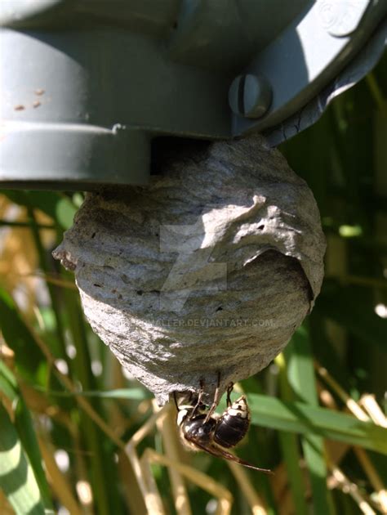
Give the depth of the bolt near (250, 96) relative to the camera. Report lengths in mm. From where the picture was taken, the bolt near (250, 96) is about 263mm away.
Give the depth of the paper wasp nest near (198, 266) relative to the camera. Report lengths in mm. The paper wasp nest near (198, 266) is at a depth of 271mm.
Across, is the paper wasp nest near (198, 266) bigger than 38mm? yes
